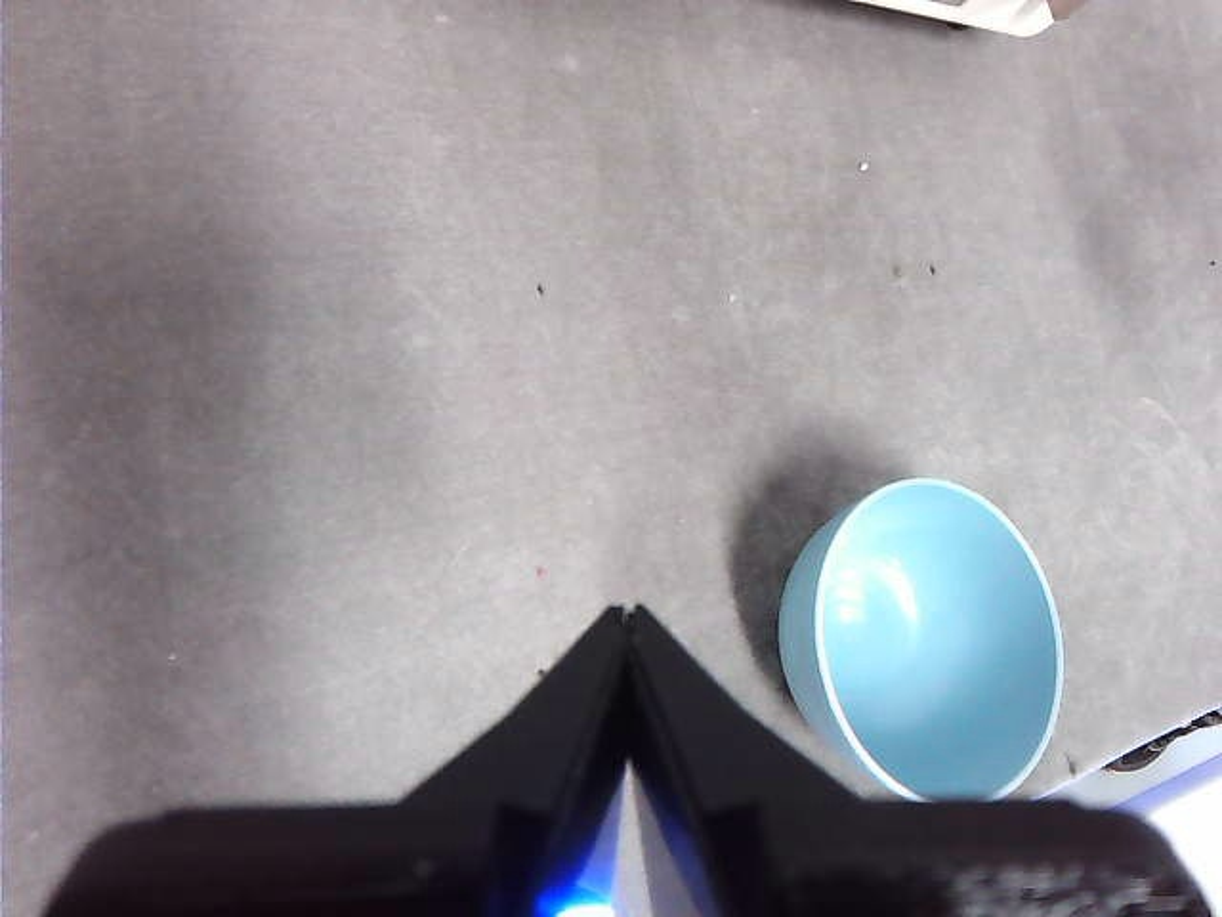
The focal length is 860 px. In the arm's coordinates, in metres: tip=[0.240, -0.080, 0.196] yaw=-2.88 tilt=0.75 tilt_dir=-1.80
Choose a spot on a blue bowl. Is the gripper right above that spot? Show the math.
Blue bowl: at (927, 637)
Spot straight below the gripper: (400, 697)
Offset right in the picture ≈ 0.220 m
Offset up in the picture ≈ 0.026 m
Picture right, in the arm's axes = (cos(yaw), sin(yaw)) = (cos(-2.88), sin(-2.88)) = (-0.966, -0.259)
Picture up, in the arm's axes = (-sin(yaw), cos(yaw)) = (0.259, -0.966)
Move = offset right · picture right + offset up · picture up = 0.220 · (-0.966, -0.259) + 0.026 · (0.259, -0.966) = (-0.206, -0.082) m
Goal = tip + move = (0.240, -0.080) + (-0.206, -0.082) = (0.034, -0.162) m
Distance to move = √((-0.206)² + (-0.082)²) = 0.222 m
Lined up (within 0.02 m)? 0.222 ≥ 0.02, so no
